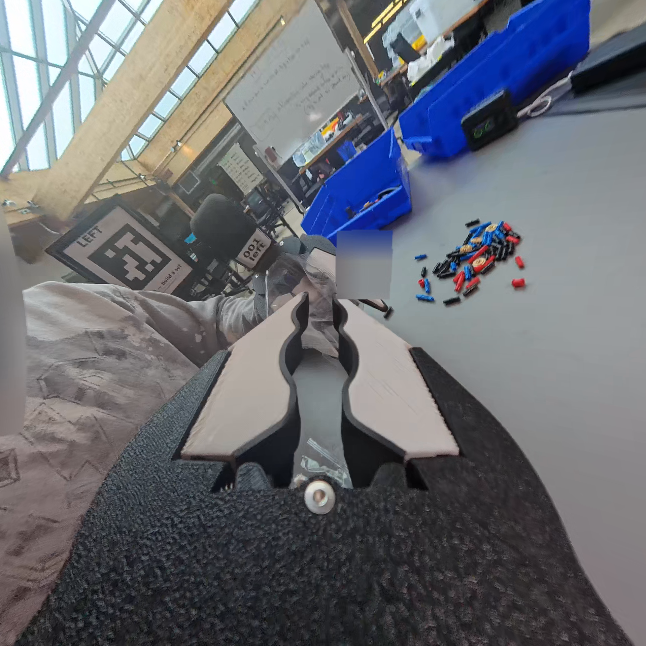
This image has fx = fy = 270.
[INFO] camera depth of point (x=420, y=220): 45.9 cm
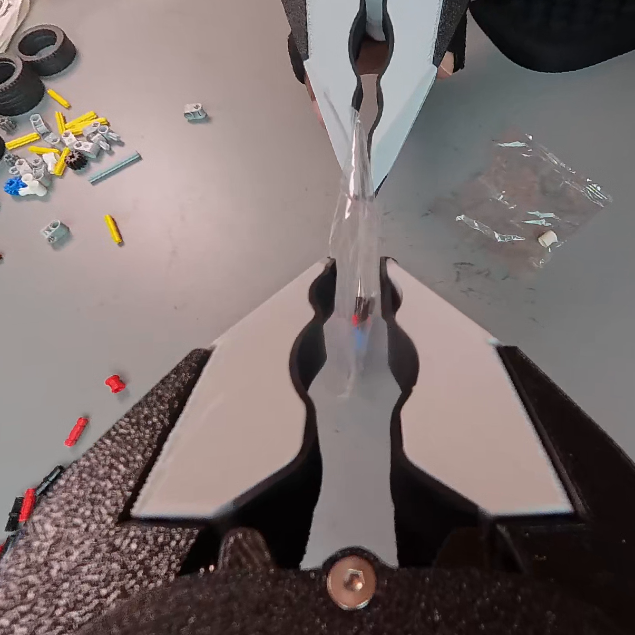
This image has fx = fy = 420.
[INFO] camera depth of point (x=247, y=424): 8.0 cm
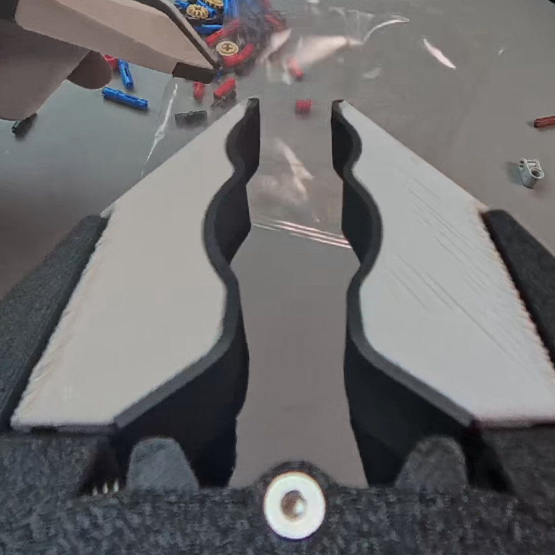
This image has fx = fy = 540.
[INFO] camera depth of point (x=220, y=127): 11.6 cm
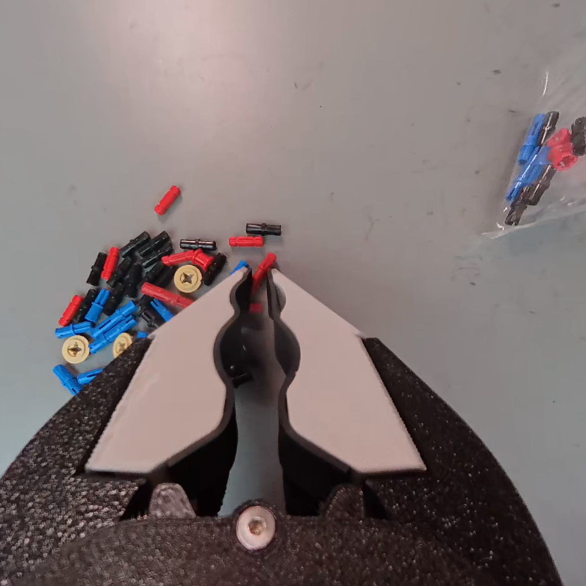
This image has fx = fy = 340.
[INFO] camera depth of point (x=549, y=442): 14.7 cm
